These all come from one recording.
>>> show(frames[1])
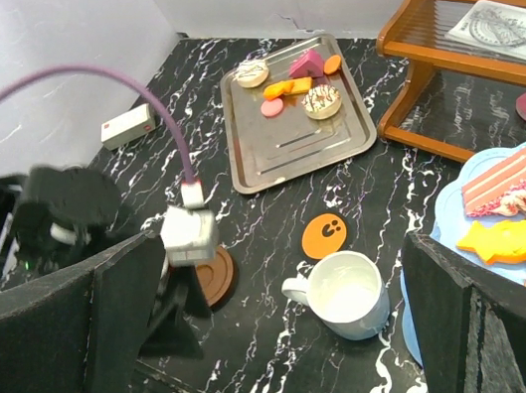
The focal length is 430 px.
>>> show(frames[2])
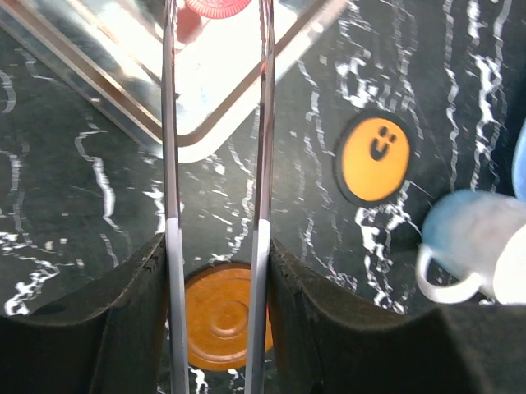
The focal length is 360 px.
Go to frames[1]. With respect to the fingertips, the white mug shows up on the right side of the frame.
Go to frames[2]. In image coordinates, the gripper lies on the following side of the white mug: left.
